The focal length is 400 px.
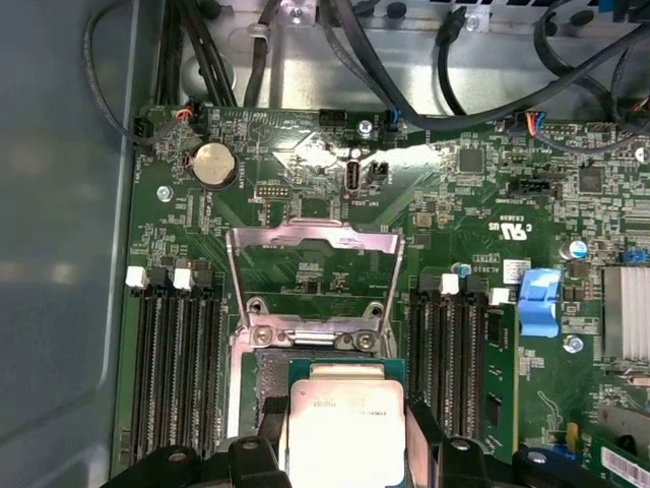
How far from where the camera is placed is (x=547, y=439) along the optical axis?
0.600 ft

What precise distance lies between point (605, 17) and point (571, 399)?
19.3 centimetres

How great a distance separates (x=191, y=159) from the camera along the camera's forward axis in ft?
0.610

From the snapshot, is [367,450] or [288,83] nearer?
[367,450]

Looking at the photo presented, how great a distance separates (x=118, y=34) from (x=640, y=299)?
25.9cm

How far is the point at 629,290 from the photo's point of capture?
17.8cm

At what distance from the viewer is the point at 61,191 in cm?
14.4

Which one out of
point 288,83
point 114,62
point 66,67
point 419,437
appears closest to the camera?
point 419,437

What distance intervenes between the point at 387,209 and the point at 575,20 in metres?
0.147

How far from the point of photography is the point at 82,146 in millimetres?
155

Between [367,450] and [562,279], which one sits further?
[562,279]

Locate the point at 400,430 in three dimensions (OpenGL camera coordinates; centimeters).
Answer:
(2.8, -6.5, -14.3)

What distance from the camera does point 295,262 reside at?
0.621 feet

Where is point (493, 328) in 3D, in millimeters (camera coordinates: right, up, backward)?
(73, -35, -172)

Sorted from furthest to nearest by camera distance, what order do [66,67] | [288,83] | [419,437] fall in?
[288,83]
[66,67]
[419,437]

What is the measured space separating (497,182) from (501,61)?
0.070 m

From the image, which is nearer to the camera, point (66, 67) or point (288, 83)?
point (66, 67)

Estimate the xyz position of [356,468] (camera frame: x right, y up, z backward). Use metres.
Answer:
(0.012, -0.077, -0.140)

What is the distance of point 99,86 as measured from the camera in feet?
0.517

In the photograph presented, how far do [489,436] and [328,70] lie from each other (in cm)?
19.1

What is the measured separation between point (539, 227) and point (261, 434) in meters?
0.156

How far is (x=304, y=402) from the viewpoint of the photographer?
14.6 cm

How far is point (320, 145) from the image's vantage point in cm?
19.4
